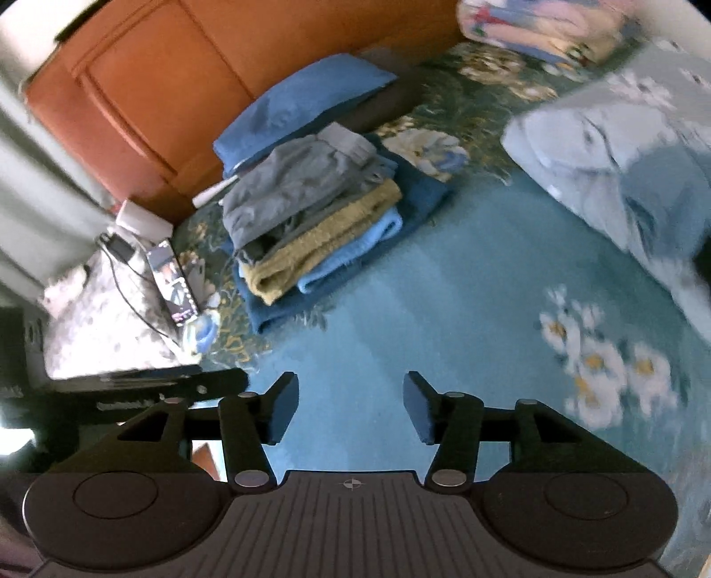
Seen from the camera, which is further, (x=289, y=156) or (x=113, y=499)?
(x=289, y=156)

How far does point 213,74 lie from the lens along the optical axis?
23.22 inches

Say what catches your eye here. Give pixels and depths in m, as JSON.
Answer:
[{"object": "wooden headboard", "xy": [169, 71], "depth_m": 0.532}, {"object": "blue pillow", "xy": [301, 101], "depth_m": 0.606}]

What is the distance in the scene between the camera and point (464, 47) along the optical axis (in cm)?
75.6

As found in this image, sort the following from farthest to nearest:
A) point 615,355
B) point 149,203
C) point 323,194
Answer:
point 149,203 > point 323,194 > point 615,355

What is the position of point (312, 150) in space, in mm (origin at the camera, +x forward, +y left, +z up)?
(491, 62, 245)

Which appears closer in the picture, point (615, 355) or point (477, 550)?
point (477, 550)

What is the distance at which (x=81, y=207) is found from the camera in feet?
2.364

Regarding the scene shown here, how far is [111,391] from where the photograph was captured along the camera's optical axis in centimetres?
14.1

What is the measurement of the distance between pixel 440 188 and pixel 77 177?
0.969 m

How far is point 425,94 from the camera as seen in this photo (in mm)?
690

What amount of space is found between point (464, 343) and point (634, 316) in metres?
0.248

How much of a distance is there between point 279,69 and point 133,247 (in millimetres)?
549

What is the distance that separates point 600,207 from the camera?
0.359 meters

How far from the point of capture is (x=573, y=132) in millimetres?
383

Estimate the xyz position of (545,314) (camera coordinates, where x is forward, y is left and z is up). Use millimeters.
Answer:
(381, -253, -15)

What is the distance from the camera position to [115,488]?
0.135 ft

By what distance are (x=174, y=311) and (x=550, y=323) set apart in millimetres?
644
